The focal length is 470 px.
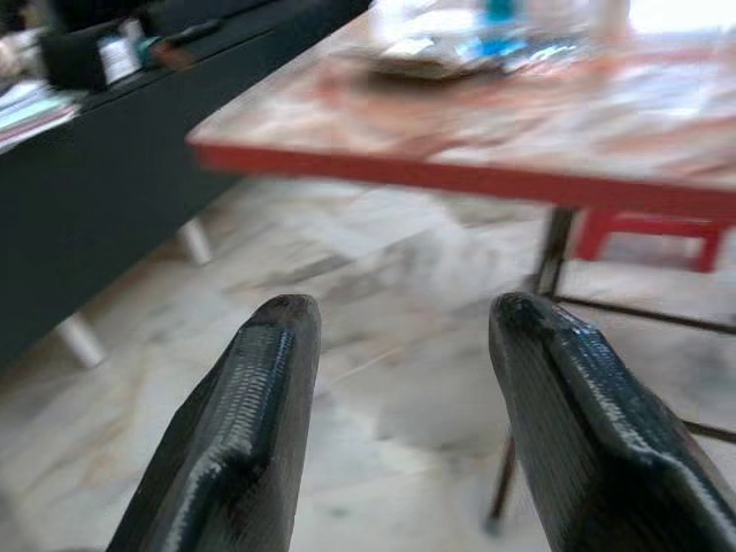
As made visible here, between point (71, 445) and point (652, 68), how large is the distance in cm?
110.9

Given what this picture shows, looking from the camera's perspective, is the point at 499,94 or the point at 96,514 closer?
the point at 499,94

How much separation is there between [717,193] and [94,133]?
37.85 inches

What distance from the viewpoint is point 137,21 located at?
1.12 m

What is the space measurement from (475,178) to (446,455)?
0.75 meters

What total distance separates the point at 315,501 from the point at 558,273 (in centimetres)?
57.3

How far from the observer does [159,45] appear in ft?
3.15

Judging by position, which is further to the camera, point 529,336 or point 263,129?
point 263,129

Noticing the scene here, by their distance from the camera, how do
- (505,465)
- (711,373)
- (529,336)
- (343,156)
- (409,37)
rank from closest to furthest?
1. (529,336)
2. (343,156)
3. (409,37)
4. (505,465)
5. (711,373)

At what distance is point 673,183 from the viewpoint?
193 mm

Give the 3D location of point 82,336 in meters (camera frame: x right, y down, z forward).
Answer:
(-0.646, 0.144, 1.040)

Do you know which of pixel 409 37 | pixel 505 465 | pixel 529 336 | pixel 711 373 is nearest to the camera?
pixel 529 336

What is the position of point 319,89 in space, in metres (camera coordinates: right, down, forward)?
(-0.036, -0.126, 0.322)

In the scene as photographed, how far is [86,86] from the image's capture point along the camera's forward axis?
0.89m

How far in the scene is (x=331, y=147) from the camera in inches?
9.80

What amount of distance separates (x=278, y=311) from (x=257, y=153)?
207mm

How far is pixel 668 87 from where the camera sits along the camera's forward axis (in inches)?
10.52

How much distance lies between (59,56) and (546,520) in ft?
3.65

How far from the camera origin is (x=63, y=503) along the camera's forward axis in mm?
844

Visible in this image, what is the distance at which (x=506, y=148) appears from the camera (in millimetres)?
228

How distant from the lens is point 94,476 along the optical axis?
0.88 metres

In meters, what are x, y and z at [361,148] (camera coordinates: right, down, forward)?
(-0.005, -0.064, 0.244)

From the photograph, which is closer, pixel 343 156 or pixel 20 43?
pixel 343 156
